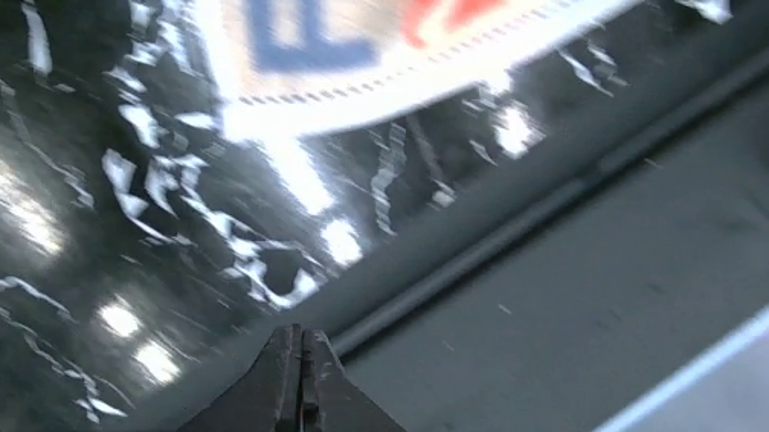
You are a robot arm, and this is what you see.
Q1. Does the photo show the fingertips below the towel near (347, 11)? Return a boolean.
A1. True.

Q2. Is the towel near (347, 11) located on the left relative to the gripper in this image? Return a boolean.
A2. False

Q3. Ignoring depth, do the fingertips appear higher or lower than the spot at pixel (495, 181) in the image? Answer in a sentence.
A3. In the image, the fingertips appear lower than the spot at pixel (495, 181).

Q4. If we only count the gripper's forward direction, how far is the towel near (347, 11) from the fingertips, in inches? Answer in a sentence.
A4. Measured along the approach axis, the fingertips are short of the towel near (347, 11) by 4.7 in.

